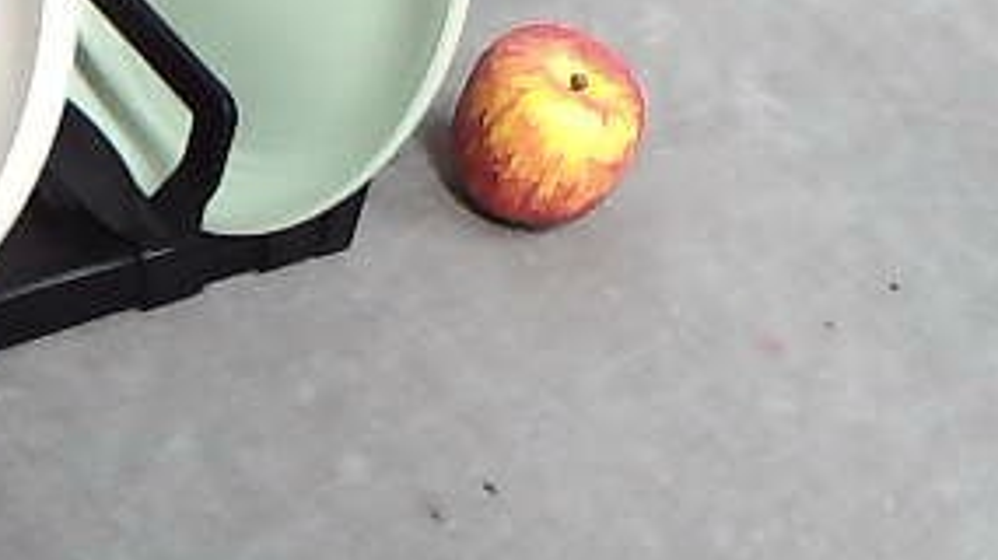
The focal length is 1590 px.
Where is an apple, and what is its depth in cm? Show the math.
Location: (548, 113)
Edge pixels: (504, 222), (586, 36)
Apparent size = √((586 − 504)² + (222 − 36)²) = 203 px
Real size ≈ 7.8 cm
Distance from the camera = focal length × real size / apparent size = 1590 × 7.8 / 203 = 61.1 cm
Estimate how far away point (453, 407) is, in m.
0.561
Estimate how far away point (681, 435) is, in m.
0.595
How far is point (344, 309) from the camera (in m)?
0.572
